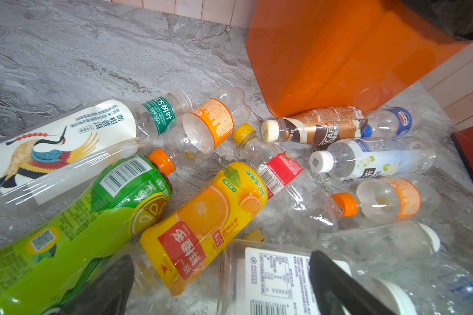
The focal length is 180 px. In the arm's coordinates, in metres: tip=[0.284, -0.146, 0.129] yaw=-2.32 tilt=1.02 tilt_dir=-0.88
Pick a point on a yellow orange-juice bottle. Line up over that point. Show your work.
Yellow orange-juice bottle: pixel (183, 243)
Spot straight below the gripper: (201, 268)
Offset right in the picture ~ -0.018 m
Offset up in the picture ~ 0.017 m
Picture right, in the arm's axes = (cos(yaw), sin(yaw)) = (cos(-2.32), sin(-2.32)) = (-0.681, -0.732)
Picture up, in the arm's axes = (-sin(yaw), cos(yaw)) = (0.732, -0.681)
Move = offset right * picture right + offset up * picture up = -0.018 * (-0.681, -0.732) + 0.017 * (0.732, -0.681) = (0.025, 0.002) m
Target = tip + move = (0.284, -0.146) + (0.025, 0.002) = (0.309, -0.144) m
Distance to move = sqrt(0.025**2 + 0.002**2) = 0.025 m
Already lined up (within 0.02 m)? 0.025 >= 0.02, so no
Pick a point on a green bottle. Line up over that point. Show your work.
Green bottle: pixel (32, 276)
Spot straight below the gripper: (201, 268)
Offset right in the picture ~ -0.112 m
Offset up in the picture ~ -0.004 m
Picture right, in the arm's axes = (cos(yaw), sin(yaw)) = (cos(-2.32), sin(-2.32)) = (-0.681, -0.732)
Picture up, in the arm's axes = (-sin(yaw), cos(yaw)) = (0.732, -0.681)
Move = offset right * picture right + offset up * picture up = -0.112 * (-0.681, -0.732) + (-0.004) * (0.732, -0.681) = (0.073, 0.085) m
Target = tip + move = (0.284, -0.146) + (0.073, 0.085) = (0.357, -0.061) m
Distance to move = sqrt(0.073**2 + 0.085**2) = 0.112 m
Already lined up (within 0.02 m)? 0.112 >= 0.02, so no
